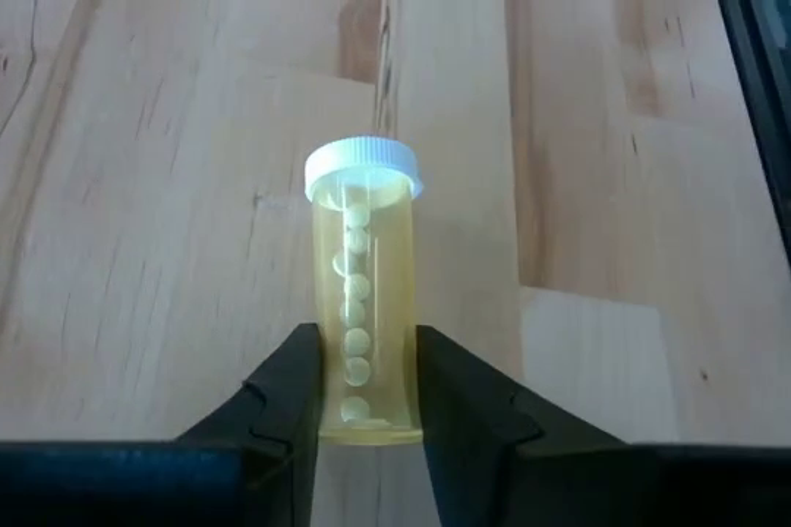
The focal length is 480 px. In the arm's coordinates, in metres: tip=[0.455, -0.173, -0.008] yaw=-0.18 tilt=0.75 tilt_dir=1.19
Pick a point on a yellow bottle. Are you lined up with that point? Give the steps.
Yellow bottle: pixel (369, 316)
Spot straight below the gripper: (375, 350)
Gap right in the image ~ -0.006 m
Gap up in the image ~ 0.003 m
Image right, in the arm's axes = (cos(yaw), sin(yaw)) = (cos(-0.18), sin(-0.18)) = (0.984, -0.179)
Image up, in the arm's axes = (-sin(yaw), cos(yaw)) = (0.179, 0.984)
Move = gap right * image right + gap up * image up = -0.006 * (0.984, -0.179) + 0.003 * (0.179, 0.984) = (-0.005, 0.004) m
New position = tip + move = (0.455, -0.173) + (-0.005, 0.004) = (0.450, -0.169) m
Length of the move = sqrt((-0.005)**2 + 0.004**2) = 0.006 m
Lined up (within 0.02 m)? 0.006 < 0.02, so yes
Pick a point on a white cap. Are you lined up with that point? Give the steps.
White cap: pixel (362, 167)
Spot straight below the gripper: (375, 350)
Gap right in the image ~ -0.008 m
Gap up in the image ~ 0.033 m
Image right, in the arm's axes = (cos(yaw), sin(yaw)) = (cos(-0.18), sin(-0.18)) = (0.984, -0.179)
Image up, in the arm's axes = (-sin(yaw), cos(yaw)) = (0.179, 0.984)
Move = gap right * image right + gap up * image up = -0.008 * (0.984, -0.179) + 0.033 * (0.179, 0.984) = (-0.002, 0.034) m
New position = tip + move = (0.455, -0.173) + (-0.002, 0.034) = (0.453, -0.139) m
Length of the move = sqrt((-0.002)**2 + 0.034**2) = 0.034 m
Lined up (within 0.02 m)? 0.034 >= 0.02, so no
